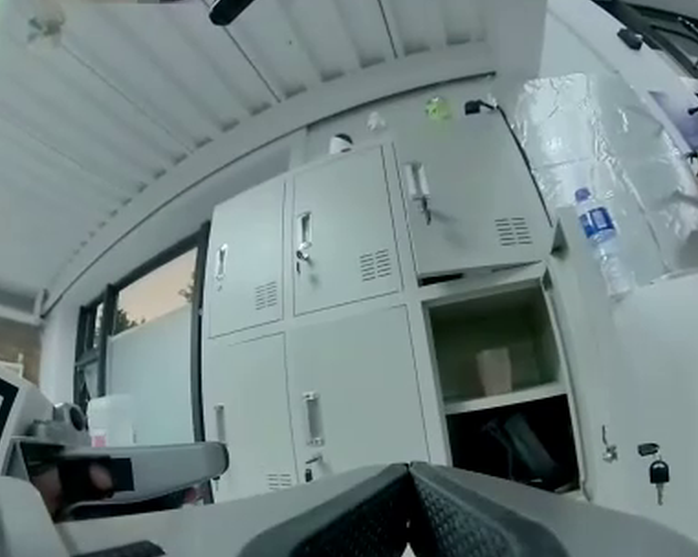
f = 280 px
Estimate the distance between the camera and the spot at pixel x=167, y=240. Give it in inches. Number only. -> 88.8
Estimate the distance between the camera and the small tan cup near x=497, y=372. Give it in inches. Number only. -> 19.2
Estimate the distance between the camera and the spot at pixel x=504, y=132. Give it in inches. Number only. -> 23.1
